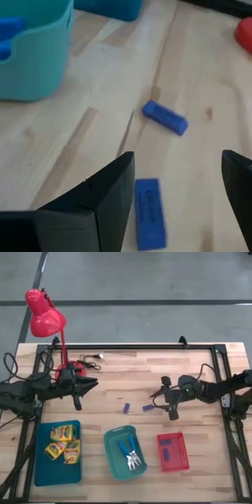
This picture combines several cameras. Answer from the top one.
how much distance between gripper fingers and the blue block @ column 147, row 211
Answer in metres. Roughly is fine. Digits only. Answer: 0.07
